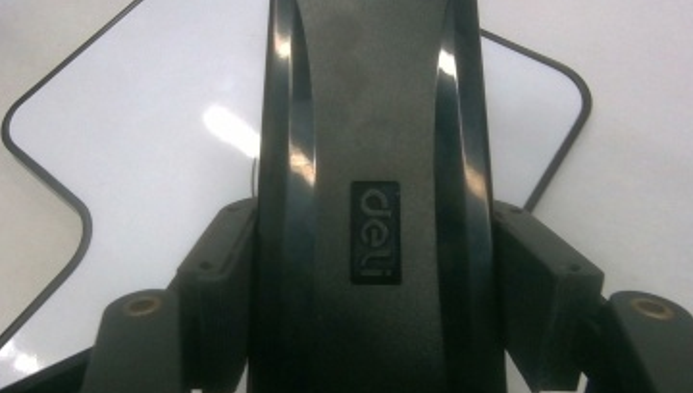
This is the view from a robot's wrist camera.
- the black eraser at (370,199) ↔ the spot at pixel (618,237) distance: 12.1 cm
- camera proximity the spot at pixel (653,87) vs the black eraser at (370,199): The black eraser at (370,199)
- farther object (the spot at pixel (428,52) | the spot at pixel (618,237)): The spot at pixel (618,237)
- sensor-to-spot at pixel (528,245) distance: 7.1 cm
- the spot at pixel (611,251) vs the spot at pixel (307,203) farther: The spot at pixel (611,251)
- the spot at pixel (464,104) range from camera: 8.1 cm
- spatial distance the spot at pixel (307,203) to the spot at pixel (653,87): 17.5 cm
